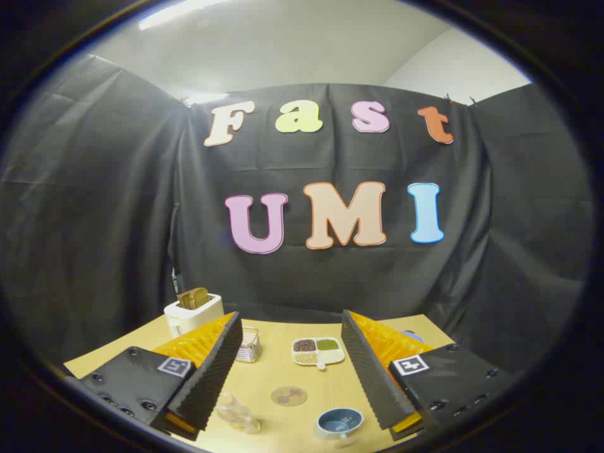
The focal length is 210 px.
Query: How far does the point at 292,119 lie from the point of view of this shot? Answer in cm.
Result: 93.7cm
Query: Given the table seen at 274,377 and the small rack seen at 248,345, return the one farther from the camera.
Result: the small rack
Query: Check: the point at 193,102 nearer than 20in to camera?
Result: no
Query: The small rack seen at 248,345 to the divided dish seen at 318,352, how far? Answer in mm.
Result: 213mm
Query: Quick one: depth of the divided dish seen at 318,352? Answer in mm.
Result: 512mm
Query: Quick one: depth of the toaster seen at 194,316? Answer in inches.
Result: 18.7in
